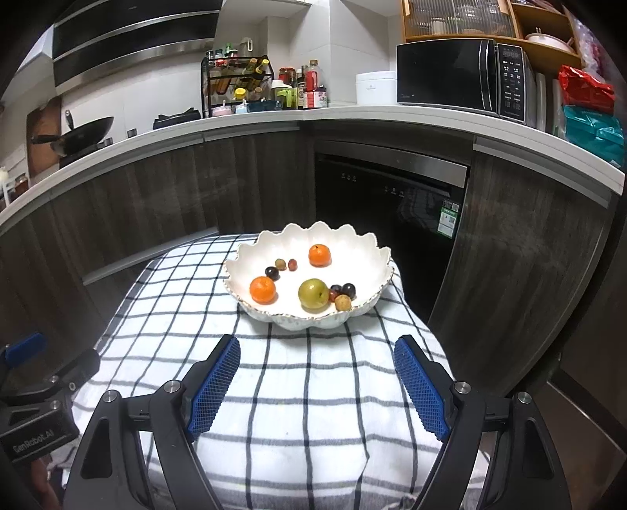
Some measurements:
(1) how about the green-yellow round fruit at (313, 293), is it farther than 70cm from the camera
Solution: No.
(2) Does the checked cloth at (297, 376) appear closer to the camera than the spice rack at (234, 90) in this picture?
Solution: Yes.
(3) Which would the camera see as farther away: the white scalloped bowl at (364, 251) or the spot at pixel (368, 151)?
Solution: the spot at pixel (368, 151)
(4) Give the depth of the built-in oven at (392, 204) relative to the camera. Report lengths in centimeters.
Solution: The camera is 63.3cm from the built-in oven at (392, 204).
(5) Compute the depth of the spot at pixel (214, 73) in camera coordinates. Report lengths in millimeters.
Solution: Roughly 762mm from the viewpoint.
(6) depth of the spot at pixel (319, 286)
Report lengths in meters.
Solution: About 0.365m.
